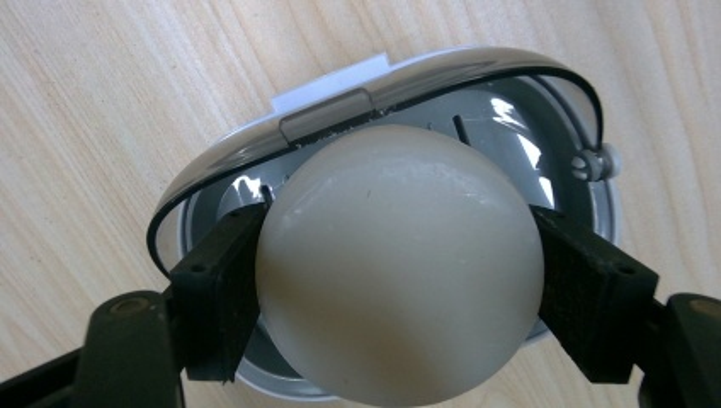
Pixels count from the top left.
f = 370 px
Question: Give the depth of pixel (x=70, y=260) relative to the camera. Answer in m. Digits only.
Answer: 0.162

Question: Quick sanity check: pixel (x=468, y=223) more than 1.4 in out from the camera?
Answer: Yes

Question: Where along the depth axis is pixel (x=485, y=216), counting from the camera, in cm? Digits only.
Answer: 7.4

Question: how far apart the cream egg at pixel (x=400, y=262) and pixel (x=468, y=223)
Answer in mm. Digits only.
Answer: 16

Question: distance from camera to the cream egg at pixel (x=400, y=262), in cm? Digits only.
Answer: 7.5

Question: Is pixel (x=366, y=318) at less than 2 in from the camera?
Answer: No

